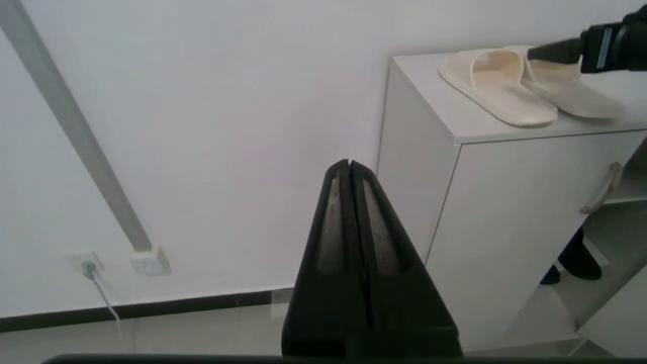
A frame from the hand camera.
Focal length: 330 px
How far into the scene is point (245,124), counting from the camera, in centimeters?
The depth is 53.1 centimeters.
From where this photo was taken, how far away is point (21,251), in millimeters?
639 millimeters or so.
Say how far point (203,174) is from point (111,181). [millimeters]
It comes to 152 millimeters.
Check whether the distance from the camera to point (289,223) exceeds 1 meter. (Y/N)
N.
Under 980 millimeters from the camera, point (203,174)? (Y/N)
Y.
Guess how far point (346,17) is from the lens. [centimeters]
I'd estimate 45.4 centimeters.
